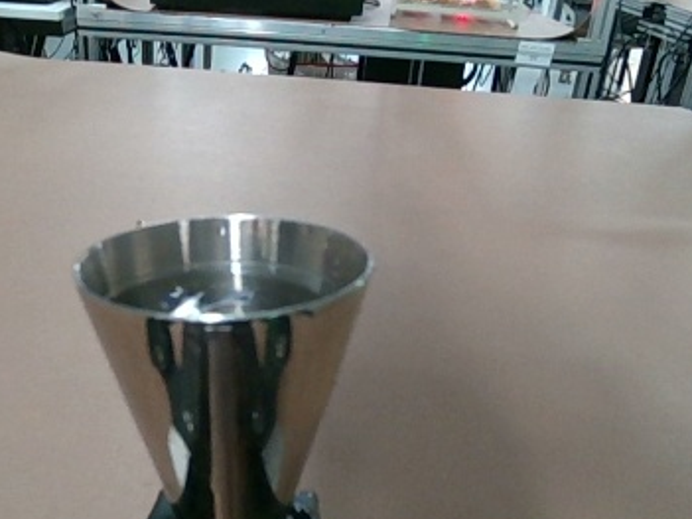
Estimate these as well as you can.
Question: How far away from the viewer does the spot at pixel [415, 464] sit?
[1] 14.8 in
[2] 9.4 in
Answer: [1]

Question: What depth does the camera see the spot at pixel [292, 12] at?
[1] 23.7 in
[2] 40.2 in
[3] 68.1 in
[4] 115.5 in
Answer: [3]

Question: Estimate the distance that separates the spot at pixel [375, 344] and the spot at pixel [582, 28].
[1] 60.9 in
[2] 16.4 in
[3] 31.6 in
Answer: [1]

Question: How far into the scene is the spot at pixel [286, 322], counting from the camera?
[1] 8.2 in
[2] 1.9 in
[3] 16.9 in
[4] 4.0 in
Answer: [4]

